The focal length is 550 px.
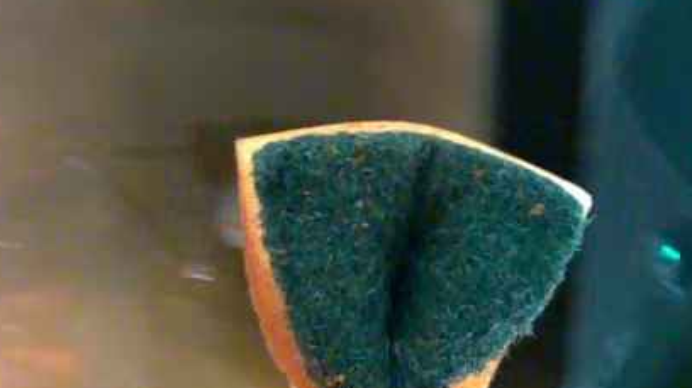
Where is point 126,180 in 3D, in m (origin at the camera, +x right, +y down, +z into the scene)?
(-0.048, -0.003, 0.125)

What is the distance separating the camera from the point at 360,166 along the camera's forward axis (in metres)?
0.089

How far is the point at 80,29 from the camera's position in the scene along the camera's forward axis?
12.1cm

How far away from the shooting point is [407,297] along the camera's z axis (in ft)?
0.291

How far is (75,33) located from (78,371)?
75mm

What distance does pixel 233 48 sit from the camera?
0.125 m

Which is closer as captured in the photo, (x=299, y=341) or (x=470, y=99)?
(x=299, y=341)

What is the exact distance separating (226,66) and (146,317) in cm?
6.0

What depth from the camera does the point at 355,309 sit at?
3.37 inches

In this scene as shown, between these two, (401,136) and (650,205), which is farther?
(650,205)

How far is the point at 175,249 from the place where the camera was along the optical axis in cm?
12.8

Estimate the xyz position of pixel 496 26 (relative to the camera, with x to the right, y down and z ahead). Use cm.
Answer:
(3.7, -4.1, 13.3)

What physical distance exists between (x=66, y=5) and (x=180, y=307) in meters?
0.070

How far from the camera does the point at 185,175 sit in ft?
0.416

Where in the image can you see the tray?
(636, 238)

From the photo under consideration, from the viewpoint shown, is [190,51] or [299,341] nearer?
[299,341]

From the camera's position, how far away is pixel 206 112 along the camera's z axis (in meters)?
0.126

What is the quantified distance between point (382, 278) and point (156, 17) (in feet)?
0.255
